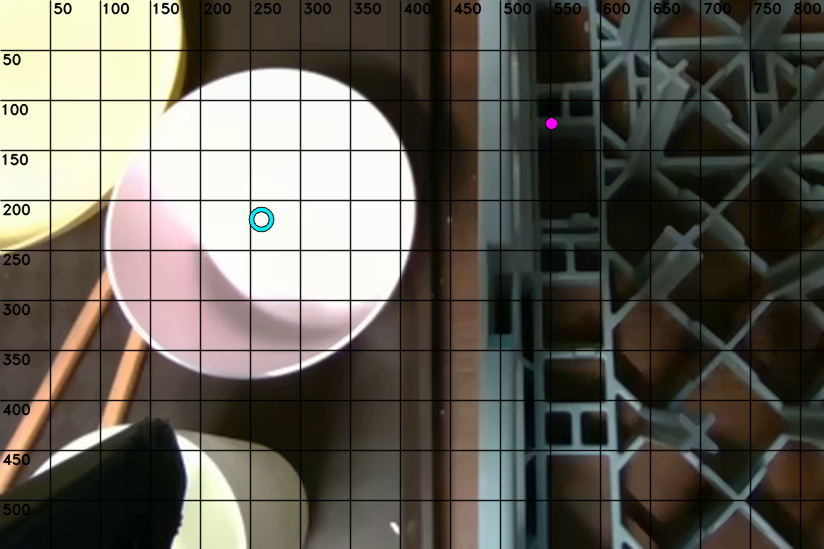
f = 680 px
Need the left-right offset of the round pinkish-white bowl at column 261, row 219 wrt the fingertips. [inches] 4 inches left
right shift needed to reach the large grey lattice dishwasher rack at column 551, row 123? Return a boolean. True
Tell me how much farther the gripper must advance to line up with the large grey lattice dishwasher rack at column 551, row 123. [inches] 8 inches
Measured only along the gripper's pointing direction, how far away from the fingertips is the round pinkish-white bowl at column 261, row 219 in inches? 8 inches
